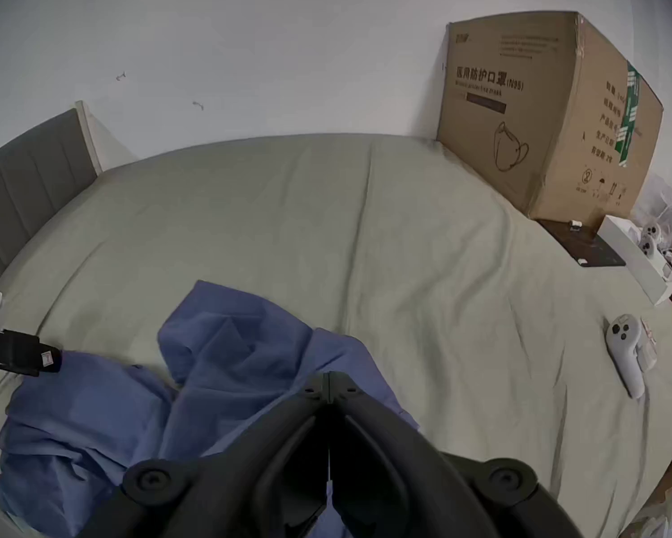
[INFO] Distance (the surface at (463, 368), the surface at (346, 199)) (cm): 34.2
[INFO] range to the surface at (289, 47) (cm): 64.3
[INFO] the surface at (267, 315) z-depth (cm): 25.4
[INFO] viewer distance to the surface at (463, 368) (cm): 22.0
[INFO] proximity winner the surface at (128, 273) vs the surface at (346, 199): surface at (128, 273)
